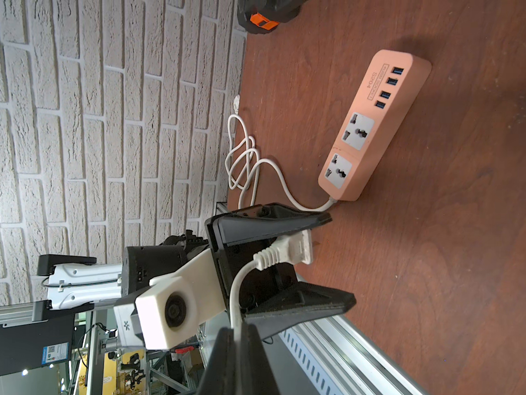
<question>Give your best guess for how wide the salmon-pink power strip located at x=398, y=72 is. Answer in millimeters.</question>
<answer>Close to 56 millimeters.</answer>
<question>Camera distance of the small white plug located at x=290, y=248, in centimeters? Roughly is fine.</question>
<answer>I'd estimate 16 centimeters.</answer>
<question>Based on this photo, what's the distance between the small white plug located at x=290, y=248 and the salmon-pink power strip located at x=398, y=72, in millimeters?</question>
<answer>About 210 millimeters.</answer>
